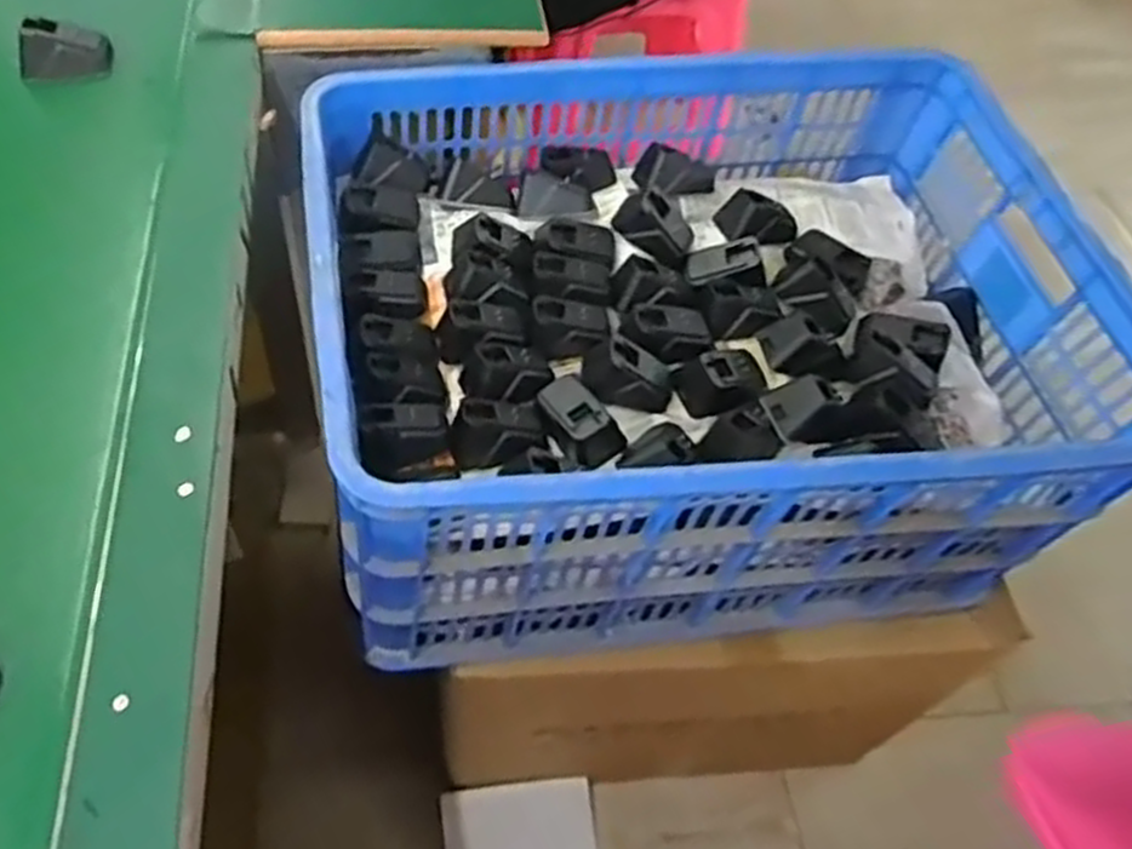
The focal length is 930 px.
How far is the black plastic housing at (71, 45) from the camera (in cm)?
72.7
